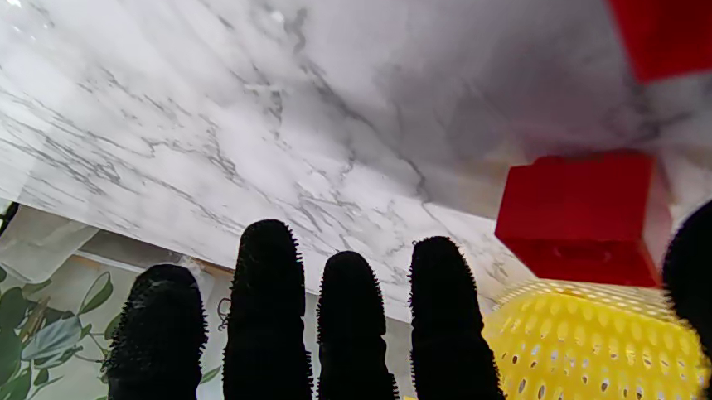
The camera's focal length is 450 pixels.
The red block at pixel (582, 218) is approximately 3.1 cm in width.
The depth of the red block at pixel (582, 218) is 9.8 cm.
